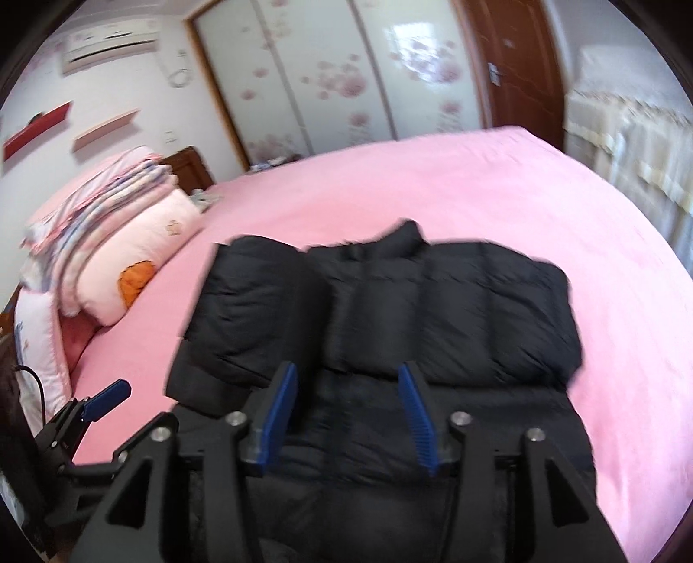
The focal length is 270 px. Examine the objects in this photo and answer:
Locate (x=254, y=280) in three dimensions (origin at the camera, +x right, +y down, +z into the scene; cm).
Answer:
(-8.0, -1.4, 21.7)

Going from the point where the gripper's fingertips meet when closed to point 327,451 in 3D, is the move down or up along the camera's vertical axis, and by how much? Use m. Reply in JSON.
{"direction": "down", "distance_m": 0.095}

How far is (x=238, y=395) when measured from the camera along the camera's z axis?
0.25 metres

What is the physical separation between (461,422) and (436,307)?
212 millimetres

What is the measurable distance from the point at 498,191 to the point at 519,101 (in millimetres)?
2231

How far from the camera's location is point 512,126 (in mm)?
1720

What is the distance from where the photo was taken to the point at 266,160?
6.739 feet

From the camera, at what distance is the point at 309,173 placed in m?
1.07

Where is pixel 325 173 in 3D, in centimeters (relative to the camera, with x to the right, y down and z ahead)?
(-8.6, -50.0, 98.5)

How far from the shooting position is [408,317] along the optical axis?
275 millimetres

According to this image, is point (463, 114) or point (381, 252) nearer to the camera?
point (381, 252)

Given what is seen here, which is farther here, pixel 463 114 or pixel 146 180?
pixel 463 114

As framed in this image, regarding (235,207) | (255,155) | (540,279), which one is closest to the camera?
(540,279)

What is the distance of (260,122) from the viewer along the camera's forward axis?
179.0cm

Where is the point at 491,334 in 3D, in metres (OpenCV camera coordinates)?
(0.140, 0.035, 0.228)

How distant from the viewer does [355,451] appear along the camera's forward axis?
18.7 centimetres

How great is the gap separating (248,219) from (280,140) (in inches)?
59.27

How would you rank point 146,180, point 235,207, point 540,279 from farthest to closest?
1. point 235,207
2. point 146,180
3. point 540,279

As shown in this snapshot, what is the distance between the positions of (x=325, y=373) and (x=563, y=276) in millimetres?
302

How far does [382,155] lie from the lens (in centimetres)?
98.6

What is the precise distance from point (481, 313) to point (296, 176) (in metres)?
1.09

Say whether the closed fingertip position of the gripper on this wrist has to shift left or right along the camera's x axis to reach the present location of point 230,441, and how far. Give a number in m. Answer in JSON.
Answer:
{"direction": "left", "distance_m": 0.035}

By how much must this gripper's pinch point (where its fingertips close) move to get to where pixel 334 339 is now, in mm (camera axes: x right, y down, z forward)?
(-15, 8, 150)

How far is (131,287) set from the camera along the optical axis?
64.5 cm

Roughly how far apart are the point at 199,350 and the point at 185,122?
83.17 inches

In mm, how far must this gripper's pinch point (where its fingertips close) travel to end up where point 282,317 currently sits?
111

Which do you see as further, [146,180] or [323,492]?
[146,180]
